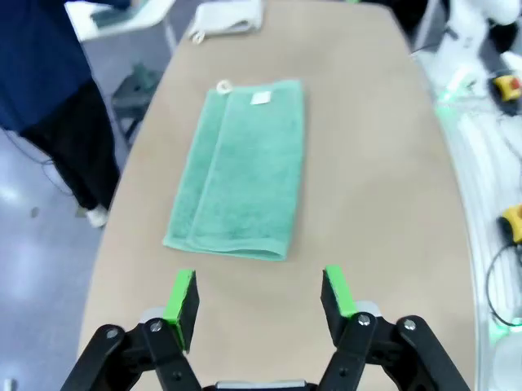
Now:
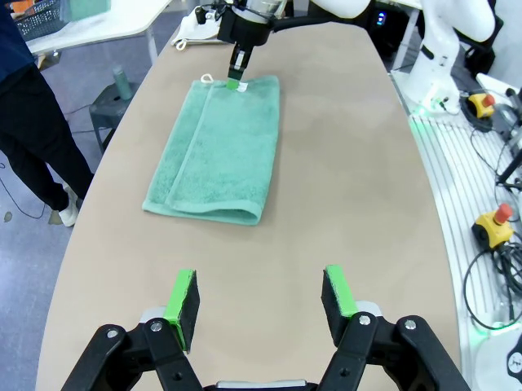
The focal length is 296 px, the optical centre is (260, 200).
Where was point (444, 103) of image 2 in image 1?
[470, 86]
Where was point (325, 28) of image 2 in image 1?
[348, 10]
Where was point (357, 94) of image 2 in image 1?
[382, 84]
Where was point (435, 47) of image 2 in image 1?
[460, 28]
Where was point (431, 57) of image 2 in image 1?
[456, 38]
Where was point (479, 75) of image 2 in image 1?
[505, 54]
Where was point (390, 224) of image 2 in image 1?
[414, 227]
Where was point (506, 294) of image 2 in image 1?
out of view
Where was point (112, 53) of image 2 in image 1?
[130, 39]
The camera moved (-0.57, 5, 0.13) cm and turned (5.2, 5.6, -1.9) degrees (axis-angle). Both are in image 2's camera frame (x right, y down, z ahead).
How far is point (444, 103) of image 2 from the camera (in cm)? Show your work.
In image 1: (470, 86)
Lens distortion: too large to triangulate
Depth ≈ 76.4 cm
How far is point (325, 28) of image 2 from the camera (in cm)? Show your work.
In image 1: (348, 10)
Lens distortion: too large to triangulate
Depth ≈ 79.4 cm
